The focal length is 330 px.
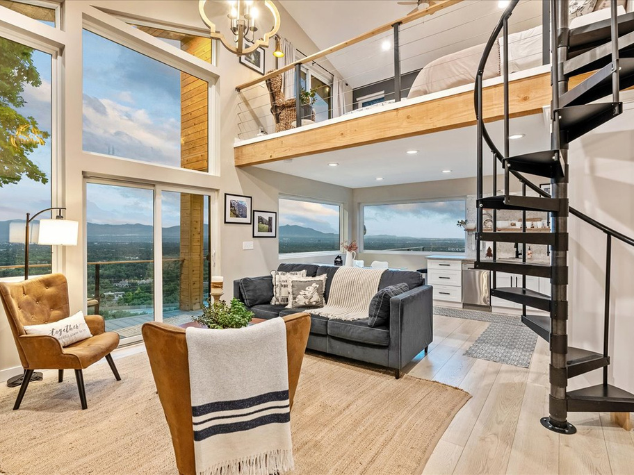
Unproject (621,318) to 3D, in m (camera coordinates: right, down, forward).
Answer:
(2.13, 0.57, 2.35)

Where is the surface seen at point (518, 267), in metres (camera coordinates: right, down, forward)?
(1.33, 0.19, 2.20)

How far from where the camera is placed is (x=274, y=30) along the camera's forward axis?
7.77 ft

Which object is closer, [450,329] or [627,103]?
[627,103]

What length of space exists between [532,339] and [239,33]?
4358 millimetres

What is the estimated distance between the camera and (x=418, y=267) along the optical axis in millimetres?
6902

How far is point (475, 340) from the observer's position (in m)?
3.90

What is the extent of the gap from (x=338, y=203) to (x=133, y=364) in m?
5.15

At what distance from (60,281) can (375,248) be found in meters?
5.93

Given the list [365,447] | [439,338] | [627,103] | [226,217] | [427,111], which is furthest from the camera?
[226,217]

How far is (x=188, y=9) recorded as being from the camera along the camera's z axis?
4338 millimetres

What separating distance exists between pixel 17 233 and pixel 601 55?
181 inches

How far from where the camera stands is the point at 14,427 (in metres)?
2.12

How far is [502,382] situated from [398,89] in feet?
9.41

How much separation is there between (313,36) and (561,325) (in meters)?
6.47

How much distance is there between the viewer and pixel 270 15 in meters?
5.73

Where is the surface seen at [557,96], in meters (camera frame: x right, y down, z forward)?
(1.47, -0.86, 2.05)

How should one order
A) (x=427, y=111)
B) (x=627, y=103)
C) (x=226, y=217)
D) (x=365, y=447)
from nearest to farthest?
(x=365, y=447) → (x=627, y=103) → (x=427, y=111) → (x=226, y=217)

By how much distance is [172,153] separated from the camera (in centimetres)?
434

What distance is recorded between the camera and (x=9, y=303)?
91.6 inches

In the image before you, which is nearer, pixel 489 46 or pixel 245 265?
pixel 489 46

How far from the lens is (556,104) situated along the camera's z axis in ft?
6.74
